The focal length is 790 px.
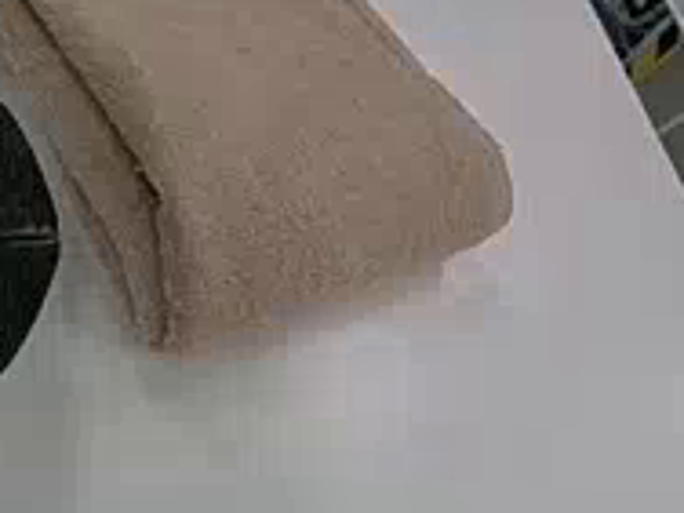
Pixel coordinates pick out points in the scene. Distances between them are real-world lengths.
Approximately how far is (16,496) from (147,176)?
108 millimetres

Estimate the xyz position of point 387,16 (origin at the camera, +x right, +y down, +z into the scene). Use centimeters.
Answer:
(2.5, -13.5, 44.1)

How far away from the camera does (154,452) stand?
0.23 m

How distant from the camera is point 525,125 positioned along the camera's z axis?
459 mm

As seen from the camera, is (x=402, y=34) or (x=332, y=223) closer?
(x=332, y=223)

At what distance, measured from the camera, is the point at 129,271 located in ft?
0.82

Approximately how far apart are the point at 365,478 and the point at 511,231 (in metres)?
0.17

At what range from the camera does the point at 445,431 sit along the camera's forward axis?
0.30 metres

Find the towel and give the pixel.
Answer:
(249, 129)

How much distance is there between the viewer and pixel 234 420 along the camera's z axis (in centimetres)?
24.9

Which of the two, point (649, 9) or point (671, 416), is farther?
point (649, 9)

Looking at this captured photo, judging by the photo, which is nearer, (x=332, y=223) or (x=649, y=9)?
(x=332, y=223)

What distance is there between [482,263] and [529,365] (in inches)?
2.02

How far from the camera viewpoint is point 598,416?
35.6cm

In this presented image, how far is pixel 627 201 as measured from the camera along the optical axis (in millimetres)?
480

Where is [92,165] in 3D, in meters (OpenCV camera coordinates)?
(-0.083, -0.030, 0.261)

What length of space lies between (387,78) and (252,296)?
154mm

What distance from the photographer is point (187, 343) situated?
25.1 centimetres
